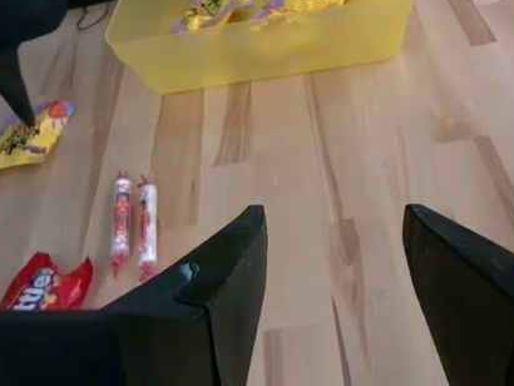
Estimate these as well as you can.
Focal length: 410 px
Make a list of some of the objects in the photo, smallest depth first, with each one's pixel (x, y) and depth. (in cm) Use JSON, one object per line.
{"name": "wrapped candy roll", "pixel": [120, 243], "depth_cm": 28.3}
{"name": "wrapped candy roll", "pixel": [148, 192], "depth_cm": 30.6}

